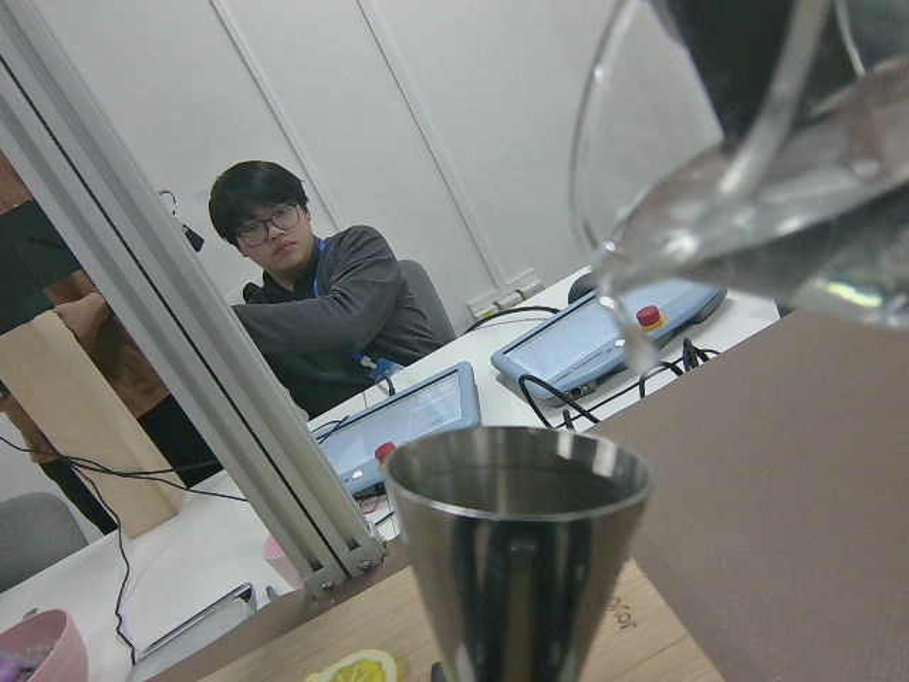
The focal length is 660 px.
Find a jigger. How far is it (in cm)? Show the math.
Location: (519, 540)
Opposite edges: (408, 554), (628, 554)
Apparent span = 628 - 408 = 220 px
Real span ≈ 4.8 cm
Distance = focal length × real span / apparent span = 660 × 4.8 / 220 = 14.4 cm
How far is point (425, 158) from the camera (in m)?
2.335
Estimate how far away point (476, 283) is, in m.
2.497
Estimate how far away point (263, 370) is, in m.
0.474
